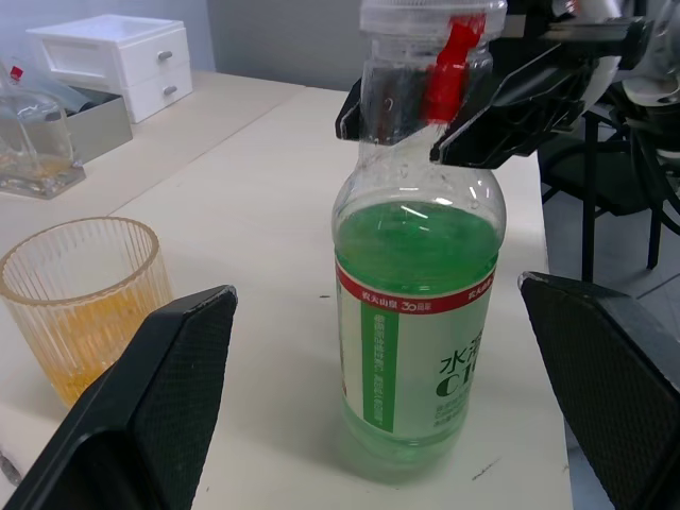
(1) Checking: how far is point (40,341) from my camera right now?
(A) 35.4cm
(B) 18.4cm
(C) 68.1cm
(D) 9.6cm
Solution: B
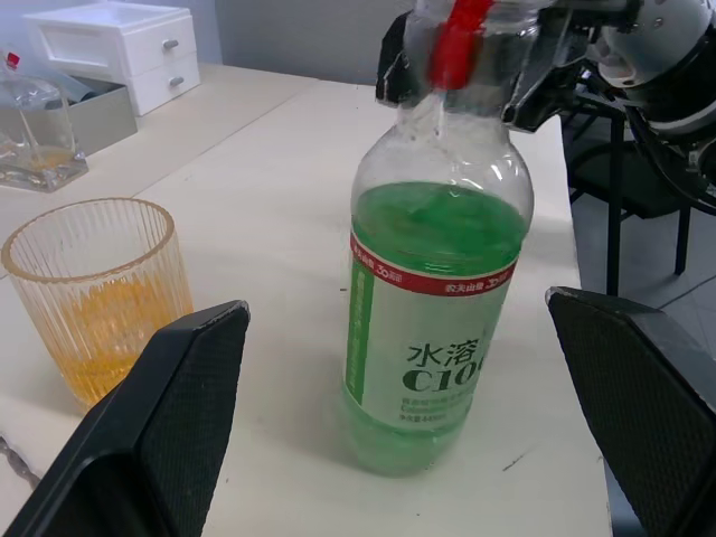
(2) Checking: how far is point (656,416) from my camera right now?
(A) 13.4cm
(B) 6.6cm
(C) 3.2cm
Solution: B
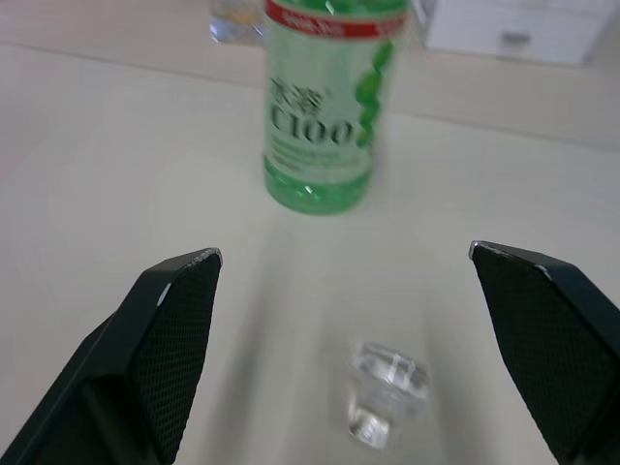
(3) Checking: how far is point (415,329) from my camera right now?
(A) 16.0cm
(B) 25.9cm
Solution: A
